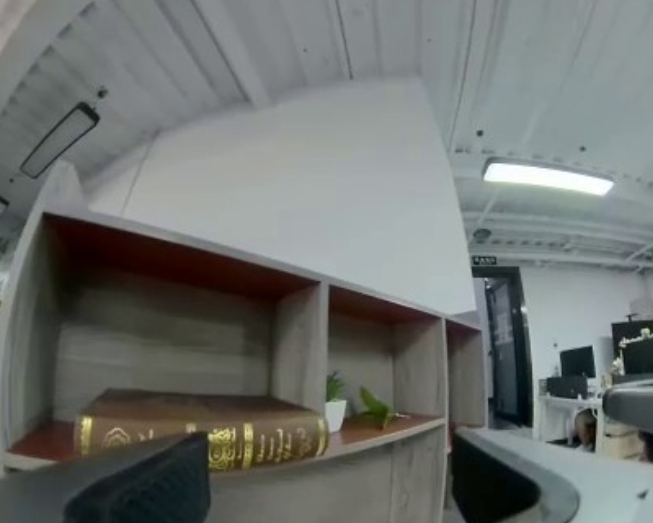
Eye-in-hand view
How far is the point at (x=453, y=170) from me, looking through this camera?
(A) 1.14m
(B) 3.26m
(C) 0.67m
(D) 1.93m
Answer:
(D)
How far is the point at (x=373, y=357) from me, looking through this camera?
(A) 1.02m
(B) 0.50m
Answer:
(B)
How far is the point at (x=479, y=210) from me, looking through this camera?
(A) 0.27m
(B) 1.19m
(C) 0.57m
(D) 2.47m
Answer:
(D)
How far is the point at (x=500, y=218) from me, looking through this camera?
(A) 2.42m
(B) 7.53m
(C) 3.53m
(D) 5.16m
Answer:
(A)
